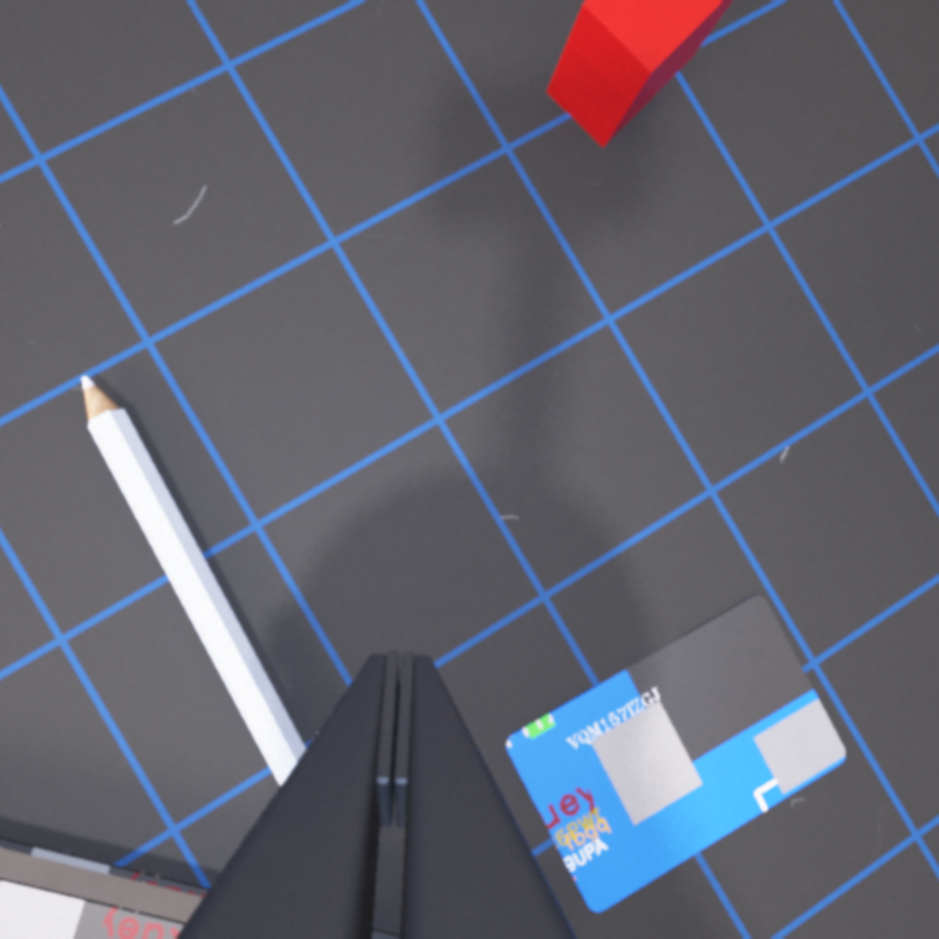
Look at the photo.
Q: In which lateral direction, left or right, does the block sit relative to the gripper? Answer in a sentence.
A: In this image, the block sits on the gripper's right.
Q: is the gripper right of the card
A: nope
Q: how far from the pencil are the gripper tips right now
Round it. Answer in a sentence.
A: Distance from the claw tips to the pencil is estimated at 3 in.
Q: how much to nudge the hand left or right for point (713, 226)
Round it. Answer in a sentence.
A: The arm's lateral step to align the jaws with point (713, 226) is 3 in to the right.
Q: Tell me if point (734, 108) is further right than the fingers.
A: yep
Q: Give the depth of the card relative to the camera. Round it. Answer in a sentence.
A: The camera is separated from the card by 7 in.
Q: Is point (91, 816) less than 10 in from where the fingers end?
A: yep
